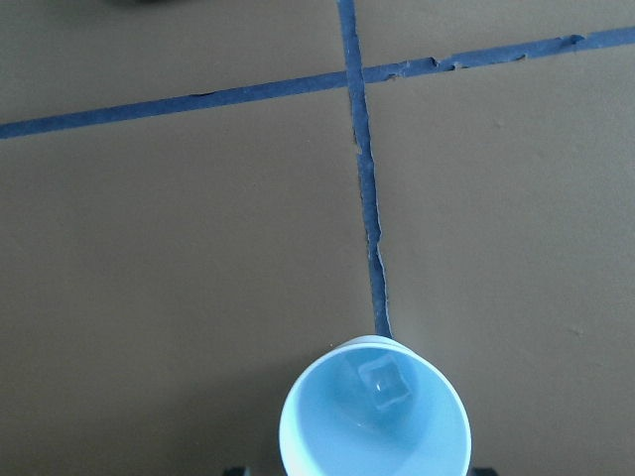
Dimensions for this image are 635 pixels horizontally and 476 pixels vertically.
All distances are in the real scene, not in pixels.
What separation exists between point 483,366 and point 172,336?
0.19 meters

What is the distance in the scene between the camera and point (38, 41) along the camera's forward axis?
0.30 metres

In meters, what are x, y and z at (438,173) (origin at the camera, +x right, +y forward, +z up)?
(0.070, 0.269, 0.037)

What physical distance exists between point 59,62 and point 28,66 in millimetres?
22

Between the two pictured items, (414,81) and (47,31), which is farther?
(47,31)

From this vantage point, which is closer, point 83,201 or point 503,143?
point 503,143

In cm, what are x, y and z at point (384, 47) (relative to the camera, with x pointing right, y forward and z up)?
(3.9, 27.6, 11.4)

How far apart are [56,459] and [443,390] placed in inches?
9.86

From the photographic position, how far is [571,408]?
0.836 ft

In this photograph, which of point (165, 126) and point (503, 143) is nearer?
point (503, 143)

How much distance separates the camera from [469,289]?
26.4 cm

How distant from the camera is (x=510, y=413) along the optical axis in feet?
0.85

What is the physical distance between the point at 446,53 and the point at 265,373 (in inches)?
8.64

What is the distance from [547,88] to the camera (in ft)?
0.86

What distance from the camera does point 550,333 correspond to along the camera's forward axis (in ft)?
0.85

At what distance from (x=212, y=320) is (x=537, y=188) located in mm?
206

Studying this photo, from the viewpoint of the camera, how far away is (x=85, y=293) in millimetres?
292

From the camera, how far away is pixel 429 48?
10.74 inches

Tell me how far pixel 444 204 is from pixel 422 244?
2.7cm

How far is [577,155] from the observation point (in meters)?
0.26

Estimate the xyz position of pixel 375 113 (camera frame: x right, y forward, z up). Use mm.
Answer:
(34, 275, 74)
